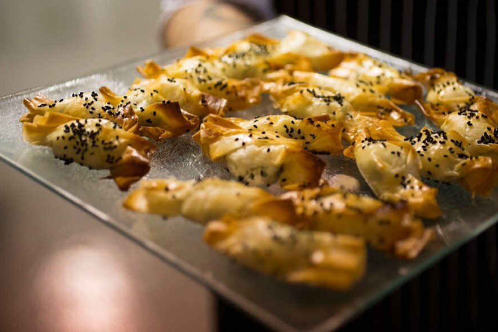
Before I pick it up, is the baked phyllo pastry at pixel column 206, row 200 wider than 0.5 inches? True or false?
True
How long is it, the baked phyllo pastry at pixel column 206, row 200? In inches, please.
Around 3.5 inches
